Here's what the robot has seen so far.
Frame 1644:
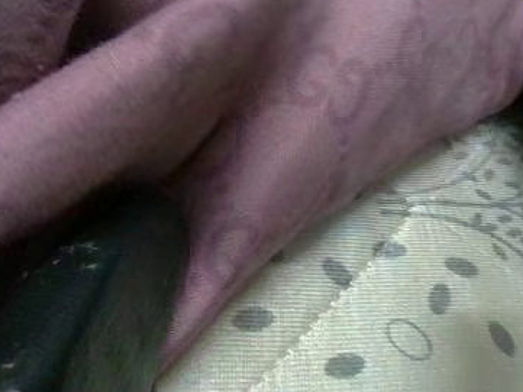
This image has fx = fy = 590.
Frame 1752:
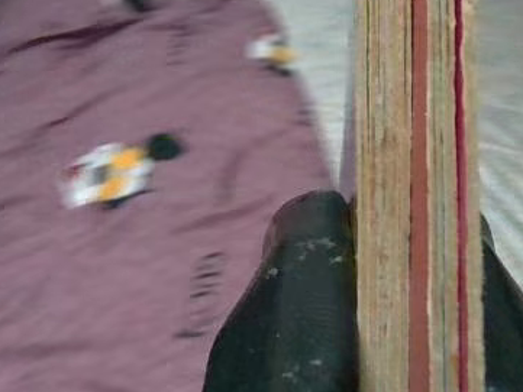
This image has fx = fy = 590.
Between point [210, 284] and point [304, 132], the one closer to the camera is point [210, 284].
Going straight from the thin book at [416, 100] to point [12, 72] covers 90 cm.
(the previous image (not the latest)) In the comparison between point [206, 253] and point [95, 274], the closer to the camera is point [95, 274].
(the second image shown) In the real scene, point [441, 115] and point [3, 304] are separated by 55 cm, point to point.
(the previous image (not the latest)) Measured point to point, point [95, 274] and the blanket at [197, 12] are 4 cm apart.
